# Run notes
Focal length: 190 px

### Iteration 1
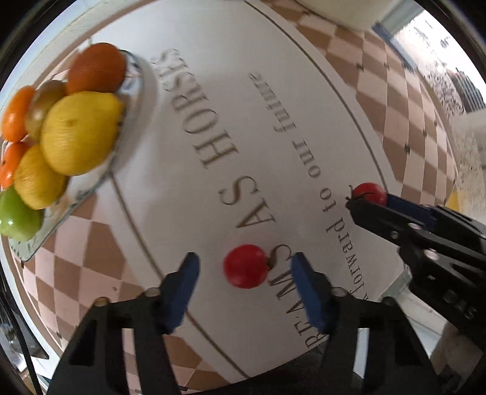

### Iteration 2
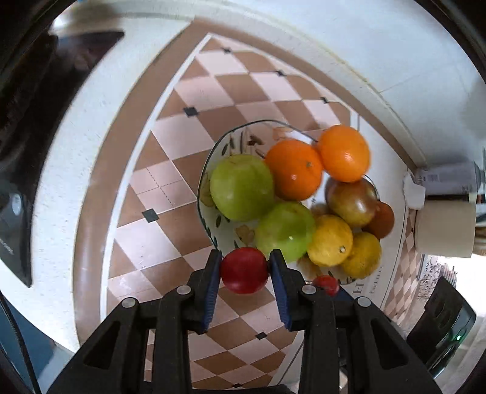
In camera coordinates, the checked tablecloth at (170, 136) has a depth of 0.175 m.
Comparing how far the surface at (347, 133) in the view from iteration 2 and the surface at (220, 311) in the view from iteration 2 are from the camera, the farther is the surface at (220, 311) in the view from iteration 2.
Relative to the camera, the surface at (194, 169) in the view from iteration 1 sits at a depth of 0.135 m.
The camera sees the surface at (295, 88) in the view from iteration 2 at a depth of 0.224 m.
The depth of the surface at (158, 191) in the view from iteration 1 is 0.132 m.
